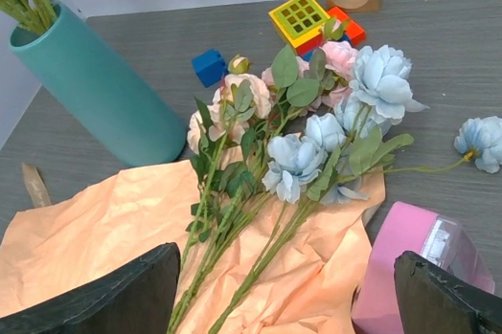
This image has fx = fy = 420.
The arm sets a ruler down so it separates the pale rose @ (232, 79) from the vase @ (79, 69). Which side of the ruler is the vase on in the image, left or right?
left
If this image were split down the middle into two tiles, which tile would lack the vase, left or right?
right
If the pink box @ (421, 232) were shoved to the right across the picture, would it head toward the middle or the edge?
the edge
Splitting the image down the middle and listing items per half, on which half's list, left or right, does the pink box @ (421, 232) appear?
right
